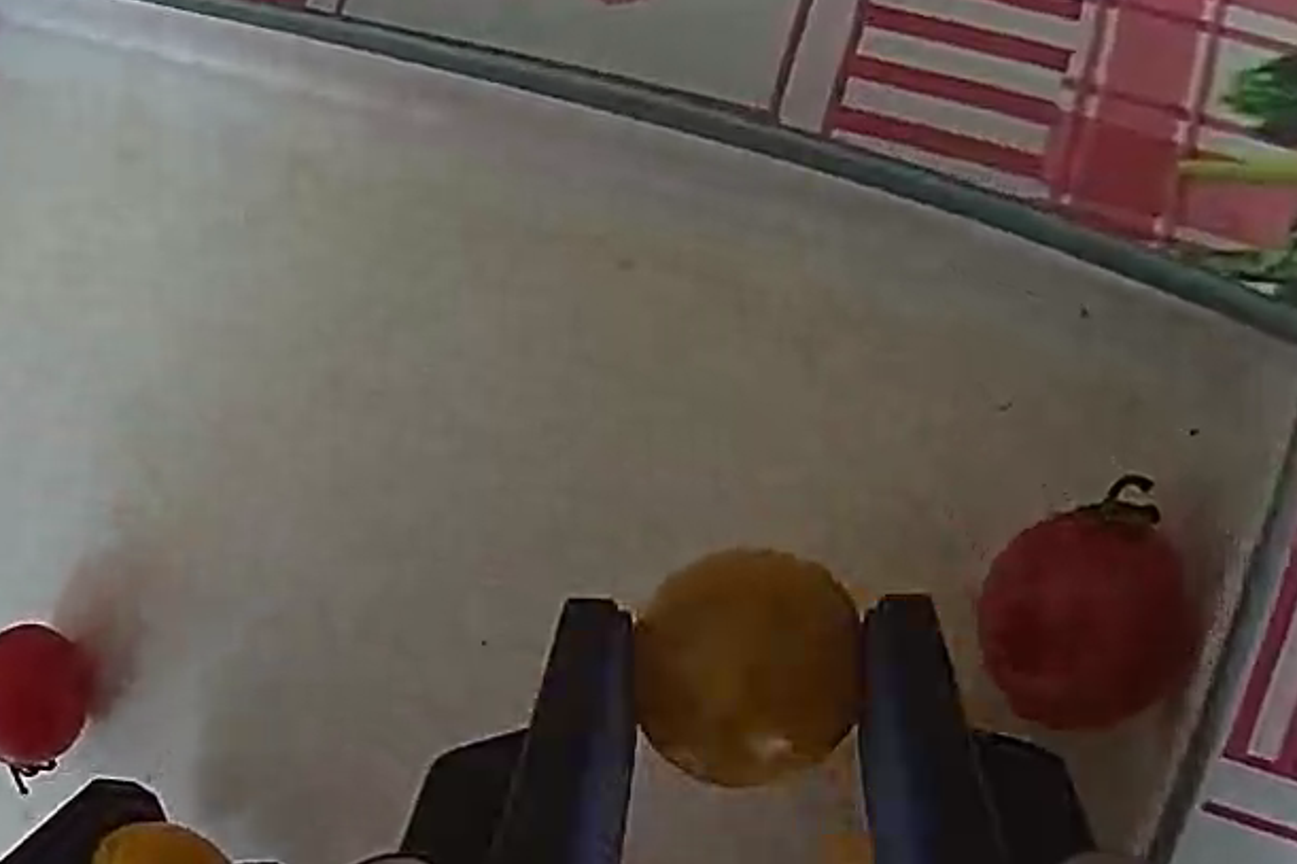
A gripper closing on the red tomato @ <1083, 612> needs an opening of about 2.2 cm.
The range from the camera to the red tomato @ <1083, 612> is 12.0 cm.
